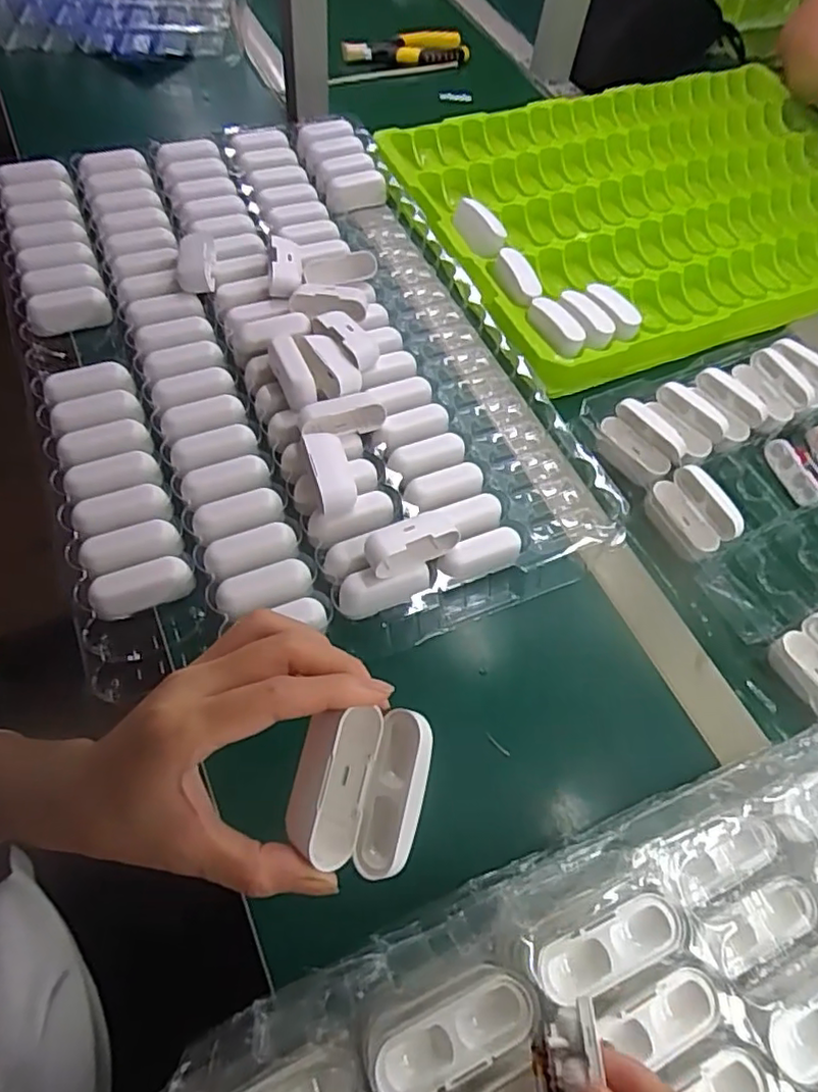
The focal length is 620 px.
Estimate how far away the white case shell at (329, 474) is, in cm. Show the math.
Edges: (319, 433), (342, 515)
Actual size ≈ 6.1 cm
Size in pixels = √((342 - 319)² + (515 - 433)²) = 85 px
Distance from the camera = focal length · actual size / size in pixels = 620 · 6.1 / 85 = 44.5 cm
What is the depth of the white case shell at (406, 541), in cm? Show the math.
Edges: (367, 561), (455, 525)
Actual size ≈ 6.4 cm
Size in pixels = √((455 - 367)² + (561 - 525)²) = 95 px
Distance from the camera = focal length · actual size / size in pixels = 620 · 6.4 / 95 = 41.8 cm
